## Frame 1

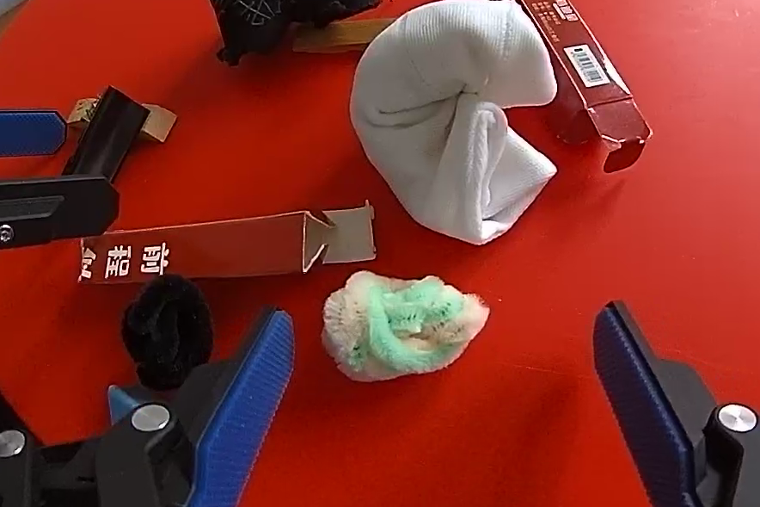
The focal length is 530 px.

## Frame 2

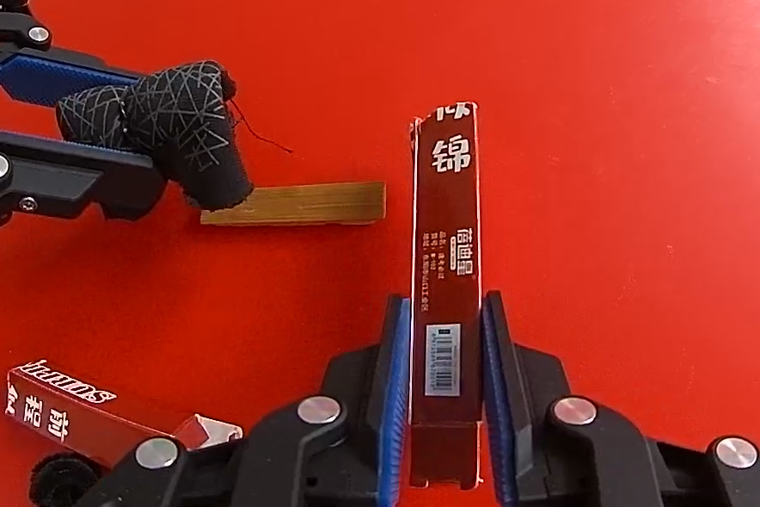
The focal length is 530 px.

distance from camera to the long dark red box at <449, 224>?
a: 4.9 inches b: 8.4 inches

a

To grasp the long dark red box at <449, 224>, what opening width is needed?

0.6 inches.

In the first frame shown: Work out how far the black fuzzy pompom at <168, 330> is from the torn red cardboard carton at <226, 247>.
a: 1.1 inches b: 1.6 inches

a

